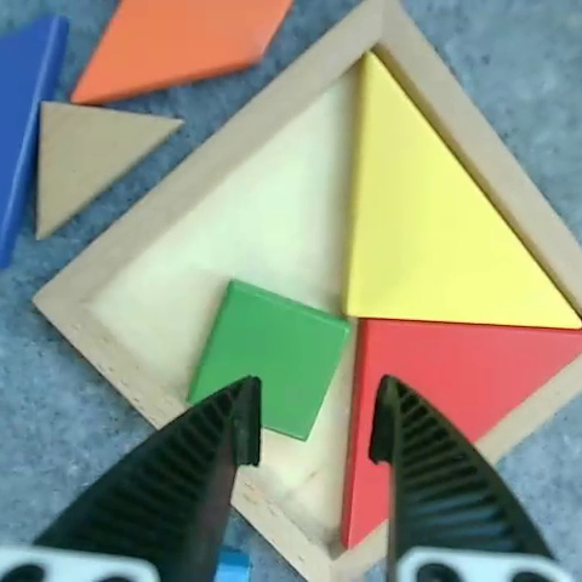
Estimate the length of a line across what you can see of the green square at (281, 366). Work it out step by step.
Actual size ≈ 3.5 cm
Edges: (208, 339), (329, 384)
Apparent size = √((329 − 208)² + (384 − 339)²) = 129 px
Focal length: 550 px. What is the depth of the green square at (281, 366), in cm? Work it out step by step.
Depth = focal length × actual size ÷ apparent size = 550 × 3.5 ÷ 129 = 14.9 cm
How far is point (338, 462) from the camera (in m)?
0.159
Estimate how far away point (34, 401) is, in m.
0.151
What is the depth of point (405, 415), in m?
0.107
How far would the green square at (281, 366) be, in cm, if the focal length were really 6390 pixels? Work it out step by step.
Depth = focal length × actual size ÷ apparent size = 6390 × 3.5 ÷ 129 = 173.4 cm
